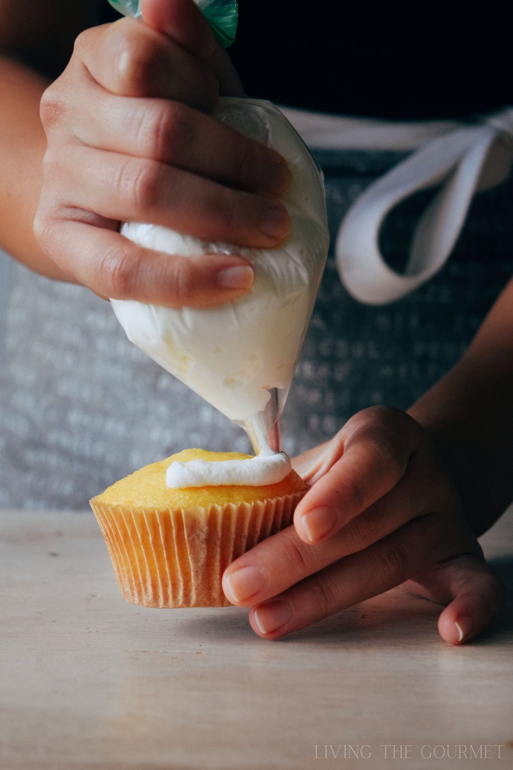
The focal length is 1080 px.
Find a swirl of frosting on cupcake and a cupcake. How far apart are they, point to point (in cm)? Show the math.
Swirl of frosting on cupcake: at (230, 472), depth: about 34.6 cm
Cupcake: at (186, 531), depth: about 34.5 cm
Offset in the image plane: about 2.3 cm
Depth offset = 34.6 - 34.5 = 0.1 cm
Straight-line distance = sqrt(offset in the image plane^2 + depth offset^2) = sqrt(2.3^2 + 0.1^2) = 2.3 cm
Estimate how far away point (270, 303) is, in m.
0.32
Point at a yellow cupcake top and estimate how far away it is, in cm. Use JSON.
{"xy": [190, 496], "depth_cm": 34.5}
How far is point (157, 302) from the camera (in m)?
0.32
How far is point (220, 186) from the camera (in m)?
0.31
